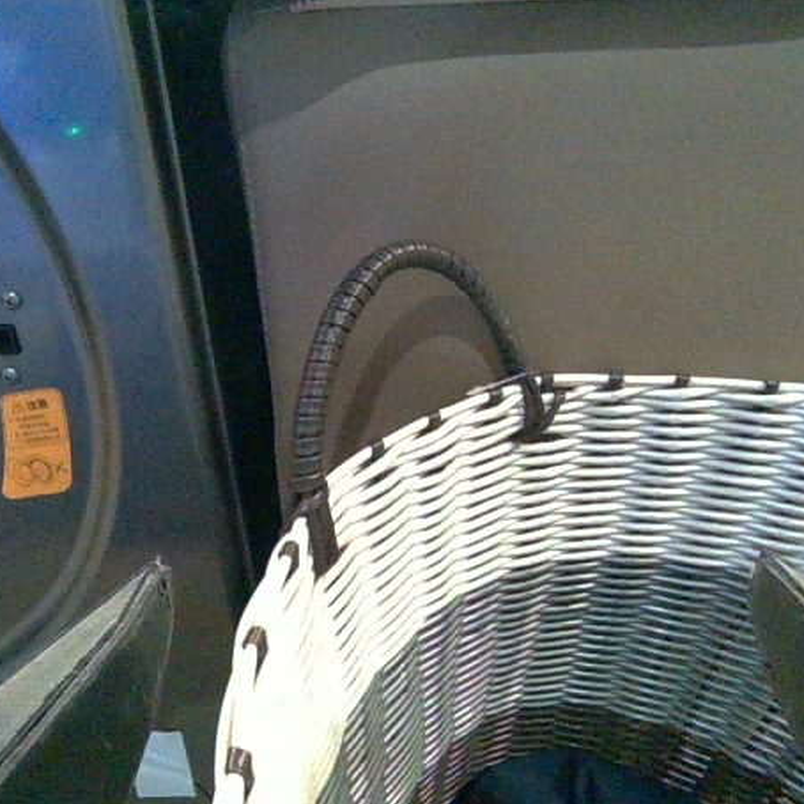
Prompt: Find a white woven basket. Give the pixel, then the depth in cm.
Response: (562,533), 39.1 cm

